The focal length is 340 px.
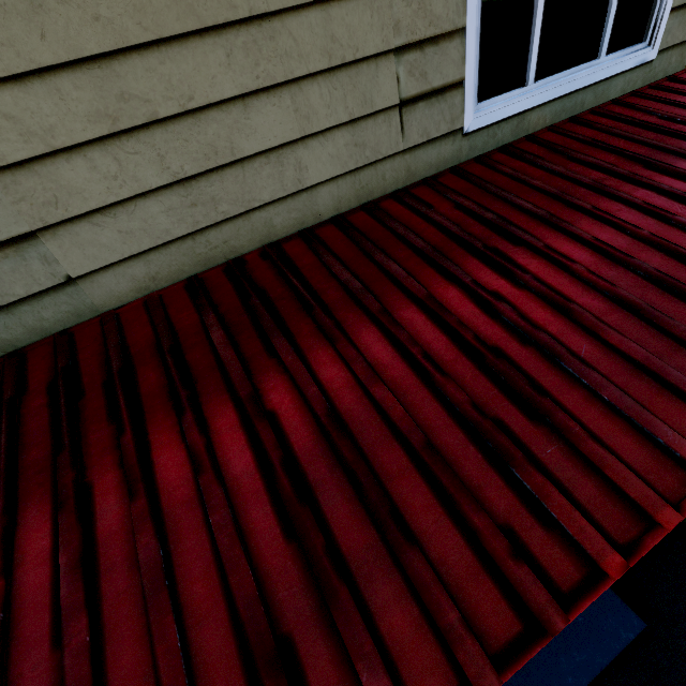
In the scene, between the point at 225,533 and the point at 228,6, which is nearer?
the point at 225,533

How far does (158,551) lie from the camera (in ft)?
3.62

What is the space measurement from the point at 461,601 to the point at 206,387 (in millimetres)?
1195

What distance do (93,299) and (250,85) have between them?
1334mm

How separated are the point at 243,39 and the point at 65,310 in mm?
1566

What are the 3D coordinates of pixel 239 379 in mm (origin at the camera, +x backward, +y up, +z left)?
(-1479, -160, 446)

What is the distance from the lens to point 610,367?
1358 mm

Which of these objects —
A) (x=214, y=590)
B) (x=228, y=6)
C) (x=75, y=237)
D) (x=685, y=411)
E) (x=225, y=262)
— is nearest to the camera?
(x=214, y=590)

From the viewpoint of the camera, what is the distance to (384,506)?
111cm

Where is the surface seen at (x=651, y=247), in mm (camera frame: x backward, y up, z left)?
(-1740, 487, -1563)

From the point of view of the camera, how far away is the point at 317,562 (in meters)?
1.04

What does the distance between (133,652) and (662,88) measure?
4.76 metres

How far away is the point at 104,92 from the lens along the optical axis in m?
1.43

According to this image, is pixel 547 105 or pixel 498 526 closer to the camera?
pixel 498 526

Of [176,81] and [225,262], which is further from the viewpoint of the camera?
[225,262]

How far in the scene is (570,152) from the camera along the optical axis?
92.4 inches

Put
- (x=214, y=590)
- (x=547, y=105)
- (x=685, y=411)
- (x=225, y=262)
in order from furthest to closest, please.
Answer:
(x=547, y=105) > (x=225, y=262) > (x=685, y=411) > (x=214, y=590)

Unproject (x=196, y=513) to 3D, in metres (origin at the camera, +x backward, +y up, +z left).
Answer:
(-1.18, -0.59, 0.50)

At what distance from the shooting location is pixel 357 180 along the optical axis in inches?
84.6

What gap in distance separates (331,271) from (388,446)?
101 centimetres

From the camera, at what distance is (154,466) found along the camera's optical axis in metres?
1.30

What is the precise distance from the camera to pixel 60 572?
1.09 metres

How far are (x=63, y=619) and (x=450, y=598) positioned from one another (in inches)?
44.9
